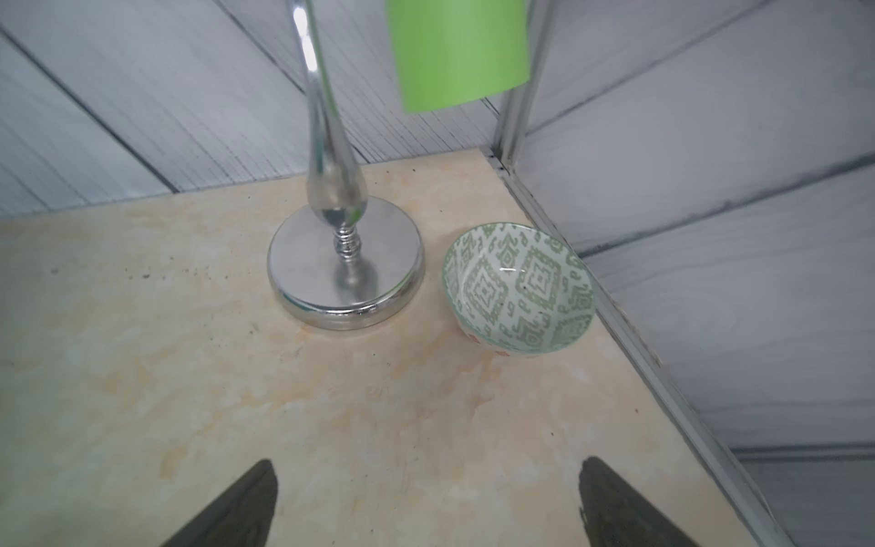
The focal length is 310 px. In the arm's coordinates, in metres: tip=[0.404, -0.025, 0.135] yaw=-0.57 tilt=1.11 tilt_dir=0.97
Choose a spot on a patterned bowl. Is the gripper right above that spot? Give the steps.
Patterned bowl: at (519, 289)
Going straight down, the gripper lands at: (419, 501)
Error right in the image ≈ 0.076 m
Error up in the image ≈ 0.134 m
Image right, in the arm's axes = (cos(yaw), sin(yaw)) = (cos(-0.57), sin(-0.57)) = (0.842, -0.540)
Image up, in the arm's axes = (-sin(yaw), cos(yaw)) = (0.540, 0.842)
Move = error right × image right + error up × image up = 0.076 × (0.842, -0.540) + 0.134 × (0.540, 0.842) = (0.136, 0.072) m
Goal = tip + move = (0.404, -0.025) + (0.136, 0.072) = (0.540, 0.047) m
Length of the move = √(0.136² + 0.072²) = 0.154 m
Lined up (within 0.02 m)? 0.154 ≥ 0.02, so no
